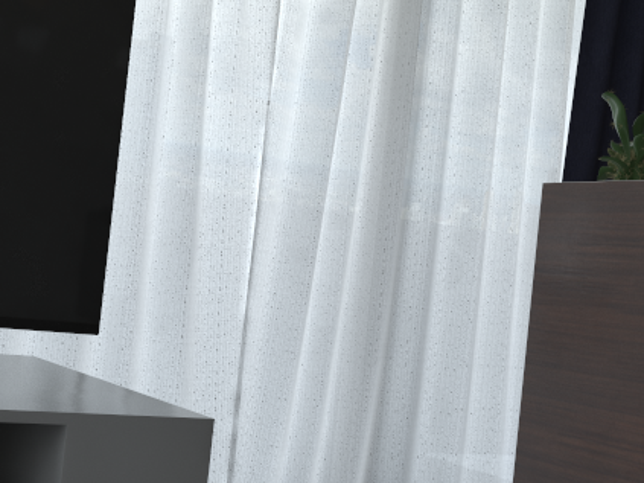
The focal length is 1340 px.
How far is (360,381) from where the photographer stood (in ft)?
11.7

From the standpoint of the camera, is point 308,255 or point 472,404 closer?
point 308,255

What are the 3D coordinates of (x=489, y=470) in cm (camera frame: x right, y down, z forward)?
(47, 65, 377)

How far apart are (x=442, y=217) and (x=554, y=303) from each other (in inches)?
35.7

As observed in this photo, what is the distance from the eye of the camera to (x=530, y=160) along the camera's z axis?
12.7 ft

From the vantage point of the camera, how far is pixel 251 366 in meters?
3.46

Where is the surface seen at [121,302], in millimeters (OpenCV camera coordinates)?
(-482, 147, 3294)

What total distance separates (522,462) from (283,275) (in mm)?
885

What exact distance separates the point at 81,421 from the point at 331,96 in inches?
76.1

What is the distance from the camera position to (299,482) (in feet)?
11.5

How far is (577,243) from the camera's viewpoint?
2.83m

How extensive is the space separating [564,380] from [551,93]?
4.13 ft

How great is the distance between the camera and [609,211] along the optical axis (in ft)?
9.00

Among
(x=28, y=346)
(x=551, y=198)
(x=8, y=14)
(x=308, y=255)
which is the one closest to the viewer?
(x=8, y=14)

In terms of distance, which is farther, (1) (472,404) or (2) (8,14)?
(1) (472,404)

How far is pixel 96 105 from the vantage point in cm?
189

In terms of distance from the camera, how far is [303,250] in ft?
11.4

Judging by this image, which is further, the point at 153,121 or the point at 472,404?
the point at 472,404

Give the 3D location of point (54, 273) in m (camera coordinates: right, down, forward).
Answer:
(-0.36, 0.04, 1.87)

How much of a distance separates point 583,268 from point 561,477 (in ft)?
1.45

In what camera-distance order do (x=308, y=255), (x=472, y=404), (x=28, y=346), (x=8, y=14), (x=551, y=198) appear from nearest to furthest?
1. (x=8, y=14)
2. (x=551, y=198)
3. (x=28, y=346)
4. (x=308, y=255)
5. (x=472, y=404)

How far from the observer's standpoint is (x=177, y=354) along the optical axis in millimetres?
3327

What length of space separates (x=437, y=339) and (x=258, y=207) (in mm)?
668
